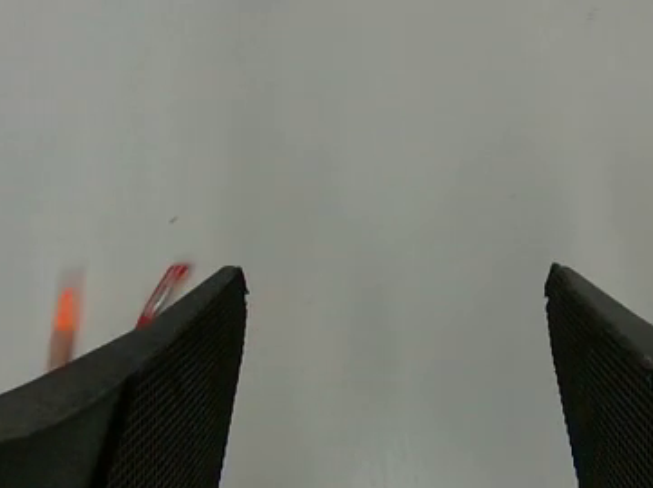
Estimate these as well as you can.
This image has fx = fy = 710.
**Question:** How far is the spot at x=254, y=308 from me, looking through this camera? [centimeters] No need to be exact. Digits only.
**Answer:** 42

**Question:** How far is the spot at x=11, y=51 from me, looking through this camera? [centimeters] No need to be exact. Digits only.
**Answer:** 58

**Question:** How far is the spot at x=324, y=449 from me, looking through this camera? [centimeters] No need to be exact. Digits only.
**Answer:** 38

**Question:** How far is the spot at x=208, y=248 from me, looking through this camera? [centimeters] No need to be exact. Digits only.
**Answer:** 45

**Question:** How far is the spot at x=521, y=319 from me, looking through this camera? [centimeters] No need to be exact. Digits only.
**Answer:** 36

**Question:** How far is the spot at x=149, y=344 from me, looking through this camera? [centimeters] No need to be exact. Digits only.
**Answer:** 11

